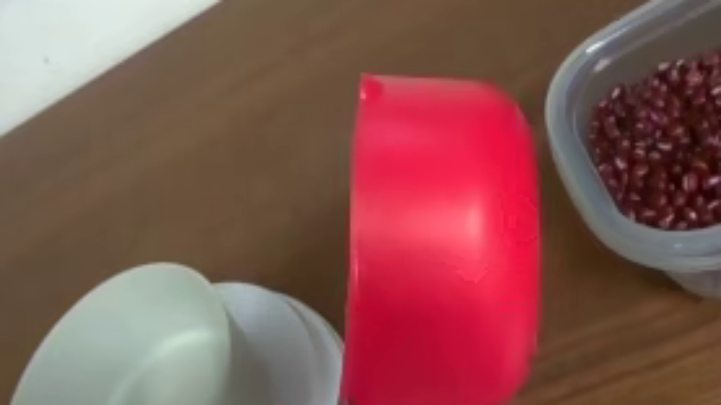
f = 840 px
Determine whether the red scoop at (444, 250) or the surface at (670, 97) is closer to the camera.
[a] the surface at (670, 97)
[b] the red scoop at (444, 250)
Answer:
[b]
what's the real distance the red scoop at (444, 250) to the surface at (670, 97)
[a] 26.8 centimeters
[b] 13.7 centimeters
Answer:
[a]
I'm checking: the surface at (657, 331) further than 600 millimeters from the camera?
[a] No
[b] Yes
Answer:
[a]
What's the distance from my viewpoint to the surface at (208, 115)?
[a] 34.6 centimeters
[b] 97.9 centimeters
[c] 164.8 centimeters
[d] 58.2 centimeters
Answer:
[d]
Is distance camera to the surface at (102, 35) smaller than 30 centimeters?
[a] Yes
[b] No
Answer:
[b]
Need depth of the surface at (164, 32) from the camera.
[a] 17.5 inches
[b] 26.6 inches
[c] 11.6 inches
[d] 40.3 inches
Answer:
[b]
